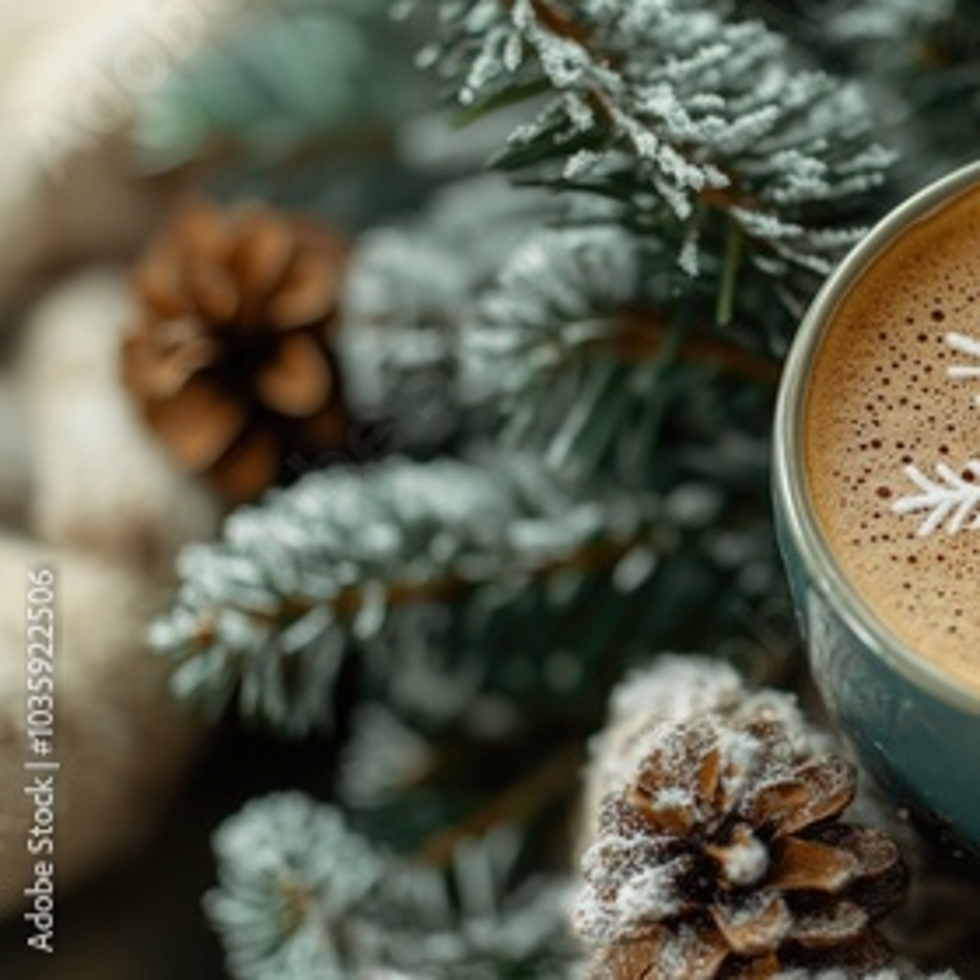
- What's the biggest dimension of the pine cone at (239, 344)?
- 47 mm
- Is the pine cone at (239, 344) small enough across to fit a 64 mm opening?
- yes
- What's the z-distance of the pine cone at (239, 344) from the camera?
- 506 mm
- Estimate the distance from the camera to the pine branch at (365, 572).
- 459 mm
